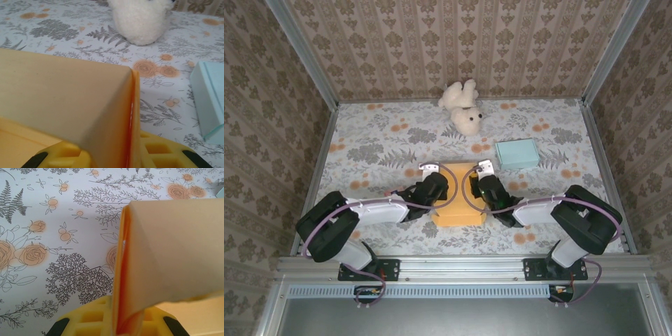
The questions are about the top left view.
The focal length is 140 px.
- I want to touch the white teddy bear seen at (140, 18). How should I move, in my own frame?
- It needs 4.7 cm right, 7.6 cm up and 19.0 cm forward.
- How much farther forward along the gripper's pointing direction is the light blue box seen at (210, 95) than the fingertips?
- Something like 7.1 cm.
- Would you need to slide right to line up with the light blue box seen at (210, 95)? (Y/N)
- Y
